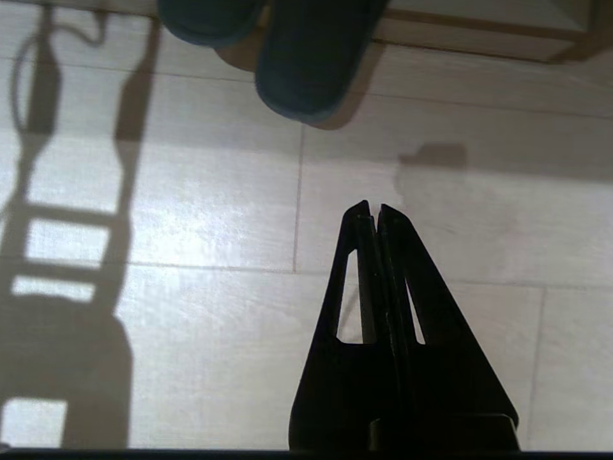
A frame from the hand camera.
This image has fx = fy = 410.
(1) For this image, determine the depth of the slippers at (311, 64). [cm]
Don't guess: give None if it isn't shown.
Solution: 33.1 centimetres
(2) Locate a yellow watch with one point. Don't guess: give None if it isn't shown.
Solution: None
